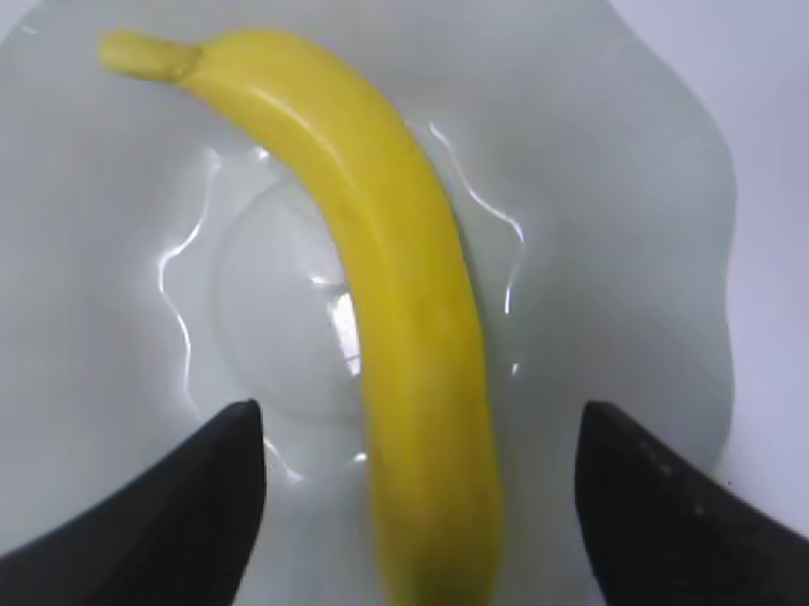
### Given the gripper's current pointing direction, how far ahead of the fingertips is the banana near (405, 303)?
5.3 centimeters

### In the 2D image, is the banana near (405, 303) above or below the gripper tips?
above

